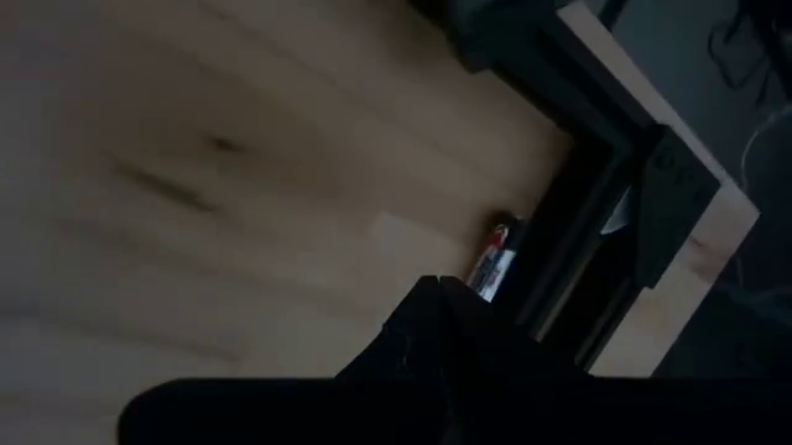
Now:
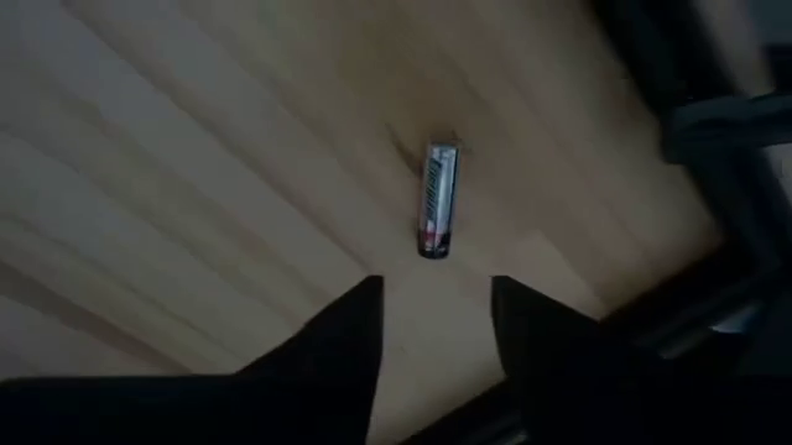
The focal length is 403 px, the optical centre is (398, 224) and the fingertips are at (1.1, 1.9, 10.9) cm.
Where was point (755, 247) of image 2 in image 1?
[603, 135]
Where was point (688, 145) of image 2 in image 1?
[484, 38]
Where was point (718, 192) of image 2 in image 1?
[543, 87]
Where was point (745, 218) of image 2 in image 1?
[581, 107]
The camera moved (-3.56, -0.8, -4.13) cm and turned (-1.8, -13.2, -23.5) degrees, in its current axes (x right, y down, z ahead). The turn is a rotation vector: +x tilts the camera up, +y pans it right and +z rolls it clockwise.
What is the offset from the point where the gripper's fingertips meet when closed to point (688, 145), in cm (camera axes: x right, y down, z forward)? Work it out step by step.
Same point in image 1: (484, 38)
Lens distortion: small
Corrected for the turn = (484, 38) rotated by (1.8, 13.2, 23.5) degrees = (669, 79)
Shift in y = 79 − 145 = -66 px
Pixels from centre = 79 − 224 = -145 px
Depth = (focal length × move down − pixels from centre × move ahead) ÷ shift = (403 × (-0.8) − (-145) × (-4.13)) ÷ (-66) = (-322.4 − 598.85) ÷ (-66) = -921.25 ÷ (-66) = 14.0 cm
Right of the camera = (x − centre x) × depth ÷ focal length = (688 − 398) × 14.0 ÷ 403 = 10.1 cm
Down from the camera = (y − centre y) × depth ÷ focal length = (145 − 224) × 14.0 ÷ 403 = -2.7 cm
Offset = (right, down, depth) − fingertips = (10.1, -2.7, 14.0) − (1.1, 1.9, 10.9) = (9.0, -4.6, 3.1) cm
Would closing now pinch that exact spot? no
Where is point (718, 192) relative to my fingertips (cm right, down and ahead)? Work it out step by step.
Same point in image 1: (543, 87)
Lens distortion: small
Corrected for the turn = (543, 87) rotated by (1.8, 13.2, 23.5) degrees = (714, 154)
Shift in y = 154 − 192 = -38 px
Pixels from centre = 154 − 224 = -70 px
Depth = (focal length × move down − pixels from centre × move ahead) ÷ shift = (403 × (-0.8) − (-70) × (-4.13)) ÷ (-38) = (-322.4 − 289.1) ÷ (-38) = -611.5 ÷ (-38) = 16.1 cm
Right of the camera ≈ 13.0 cm
Down from the camera ≈ -1.3 cm
Offset = (right, down, depth) − fingertips = (13.0, -1.3, 16.1) − (1.1, 1.9, 10.9) = (11.9, -3.2, 5.2) cm
Would closing now pinch that exact spot? no
